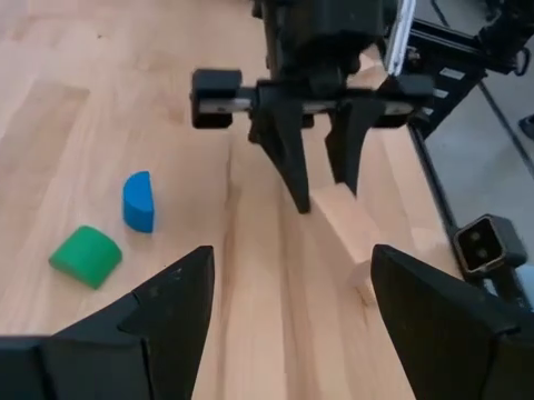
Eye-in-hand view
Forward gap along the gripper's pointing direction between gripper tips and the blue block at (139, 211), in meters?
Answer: 0.141m
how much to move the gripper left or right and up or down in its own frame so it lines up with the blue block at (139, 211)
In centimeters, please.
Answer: 9.4cm to the left; 3.7cm down
